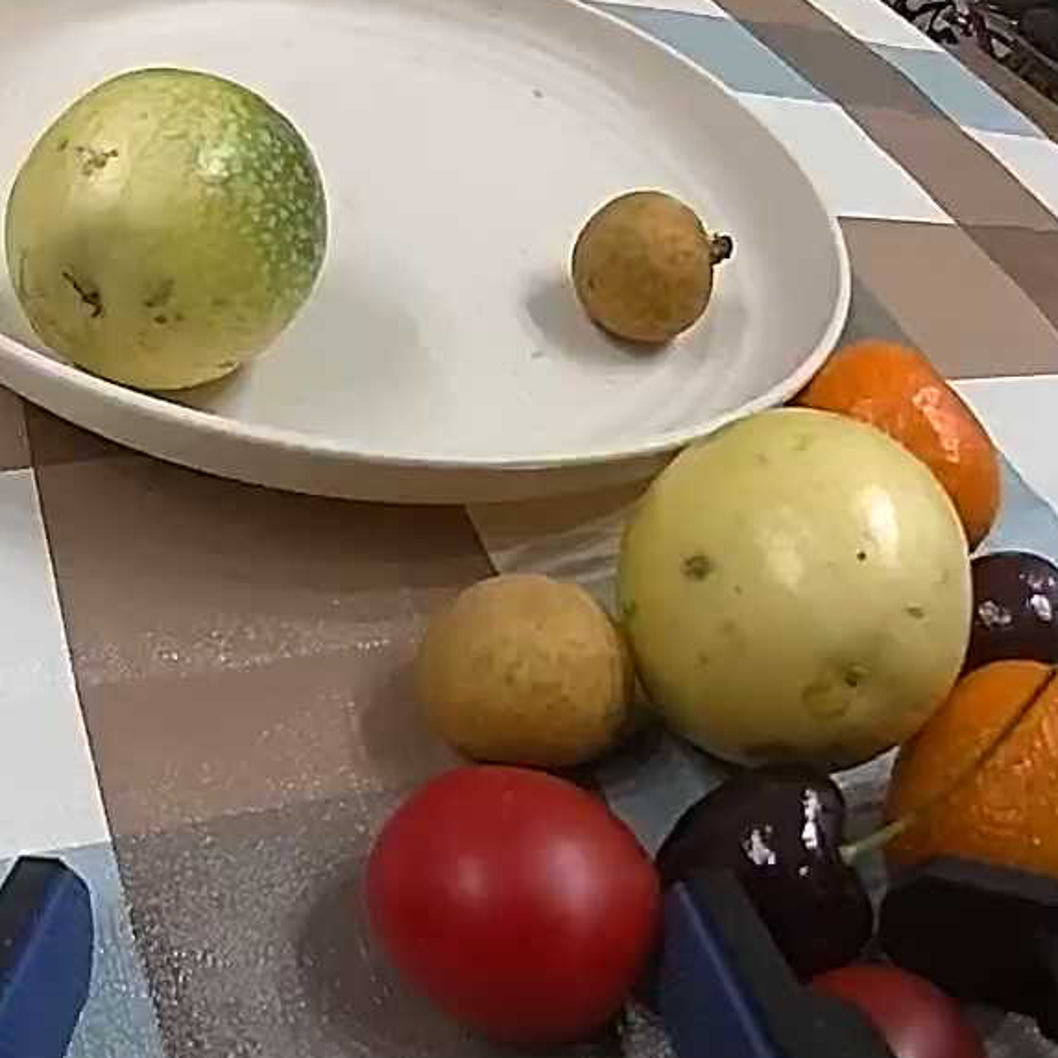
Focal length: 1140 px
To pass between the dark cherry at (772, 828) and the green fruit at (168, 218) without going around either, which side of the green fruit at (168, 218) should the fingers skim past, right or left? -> Right
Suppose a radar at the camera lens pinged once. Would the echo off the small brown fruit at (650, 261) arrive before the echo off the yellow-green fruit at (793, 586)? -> No
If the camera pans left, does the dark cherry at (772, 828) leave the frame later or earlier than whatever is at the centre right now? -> Earlier
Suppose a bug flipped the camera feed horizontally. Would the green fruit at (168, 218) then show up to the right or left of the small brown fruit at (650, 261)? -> Right
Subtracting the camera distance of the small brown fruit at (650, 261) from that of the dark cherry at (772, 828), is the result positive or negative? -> Negative
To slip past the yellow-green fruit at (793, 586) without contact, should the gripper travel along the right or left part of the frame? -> Left
